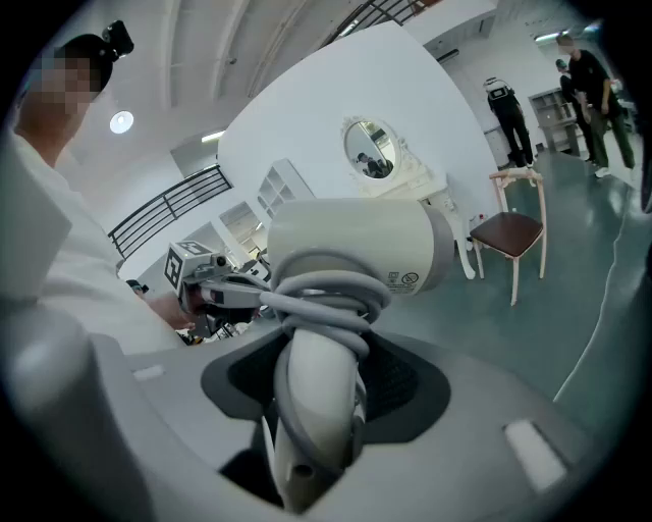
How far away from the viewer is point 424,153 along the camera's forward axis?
100.4cm

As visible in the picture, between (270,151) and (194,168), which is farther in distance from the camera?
(194,168)

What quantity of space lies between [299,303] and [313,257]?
27 millimetres

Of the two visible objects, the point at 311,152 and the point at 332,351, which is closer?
the point at 332,351

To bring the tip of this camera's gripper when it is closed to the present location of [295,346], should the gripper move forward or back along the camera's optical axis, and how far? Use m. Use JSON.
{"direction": "back", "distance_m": 0.032}

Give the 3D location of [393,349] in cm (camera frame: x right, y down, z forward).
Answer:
(3.1, 4.1, 6.0)

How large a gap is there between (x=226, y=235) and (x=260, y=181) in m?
1.570

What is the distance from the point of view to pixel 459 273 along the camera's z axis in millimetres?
1056

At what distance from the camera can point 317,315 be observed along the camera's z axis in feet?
0.239

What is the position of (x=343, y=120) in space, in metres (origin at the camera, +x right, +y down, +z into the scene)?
(0.173, -1.323, 1.195)

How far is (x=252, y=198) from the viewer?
328.9 cm

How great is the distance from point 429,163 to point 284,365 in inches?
61.42

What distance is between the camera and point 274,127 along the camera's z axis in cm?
166.3

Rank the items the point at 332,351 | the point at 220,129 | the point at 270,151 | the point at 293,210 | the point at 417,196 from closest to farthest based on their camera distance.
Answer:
1. the point at 332,351
2. the point at 293,210
3. the point at 417,196
4. the point at 270,151
5. the point at 220,129

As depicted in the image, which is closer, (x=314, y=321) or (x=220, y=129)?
(x=314, y=321)

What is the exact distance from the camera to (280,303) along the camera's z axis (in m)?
0.074

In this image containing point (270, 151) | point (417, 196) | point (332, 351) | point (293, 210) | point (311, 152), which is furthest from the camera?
point (270, 151)

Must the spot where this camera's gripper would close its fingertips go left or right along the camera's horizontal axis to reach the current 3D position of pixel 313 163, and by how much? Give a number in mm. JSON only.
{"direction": "left", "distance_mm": 151}

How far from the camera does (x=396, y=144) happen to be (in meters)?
1.080

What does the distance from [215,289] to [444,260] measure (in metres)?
0.249

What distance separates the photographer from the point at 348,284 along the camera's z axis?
0.078 metres

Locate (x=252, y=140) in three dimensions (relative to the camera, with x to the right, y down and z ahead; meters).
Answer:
(-1.213, -1.932, 2.029)

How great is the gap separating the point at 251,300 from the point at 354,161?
1.688 meters

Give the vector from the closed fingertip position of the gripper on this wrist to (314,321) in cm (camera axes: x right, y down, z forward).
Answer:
(0.1, -2.0, -3.1)

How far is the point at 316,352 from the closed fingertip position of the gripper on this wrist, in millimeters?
37

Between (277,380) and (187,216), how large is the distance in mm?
4447

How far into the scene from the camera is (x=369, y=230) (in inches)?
3.62
